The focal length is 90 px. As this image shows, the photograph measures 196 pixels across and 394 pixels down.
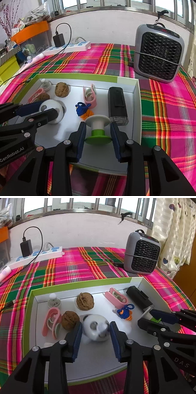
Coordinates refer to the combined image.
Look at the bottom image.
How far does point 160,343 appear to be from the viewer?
80mm

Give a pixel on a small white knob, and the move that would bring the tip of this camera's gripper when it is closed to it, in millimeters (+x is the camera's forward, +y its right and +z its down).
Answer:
[54,301], offset (11, -68, -33)

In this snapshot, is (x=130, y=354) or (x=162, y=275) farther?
(x=162, y=275)

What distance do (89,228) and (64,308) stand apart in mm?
481

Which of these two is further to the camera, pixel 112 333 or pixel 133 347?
pixel 112 333

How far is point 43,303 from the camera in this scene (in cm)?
15.6

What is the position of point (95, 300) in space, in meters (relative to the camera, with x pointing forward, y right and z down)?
(0.177, -0.004, 0.009)

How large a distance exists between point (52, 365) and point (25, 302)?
0.163m

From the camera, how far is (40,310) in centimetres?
14.5

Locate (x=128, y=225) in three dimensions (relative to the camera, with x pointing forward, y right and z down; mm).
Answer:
(446, 197, -455)

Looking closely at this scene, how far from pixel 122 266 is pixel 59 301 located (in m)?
0.228

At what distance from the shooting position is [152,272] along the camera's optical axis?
31.9cm

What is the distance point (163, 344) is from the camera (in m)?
0.072

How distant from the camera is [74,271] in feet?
0.797

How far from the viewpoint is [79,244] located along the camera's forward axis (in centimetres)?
47.1

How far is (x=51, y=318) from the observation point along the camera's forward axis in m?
0.126

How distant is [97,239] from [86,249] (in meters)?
0.158

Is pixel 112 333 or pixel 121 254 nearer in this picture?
pixel 112 333

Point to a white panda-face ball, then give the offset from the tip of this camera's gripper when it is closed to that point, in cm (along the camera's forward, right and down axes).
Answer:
[96, 329], offset (-2.2, 0.2, -0.1)
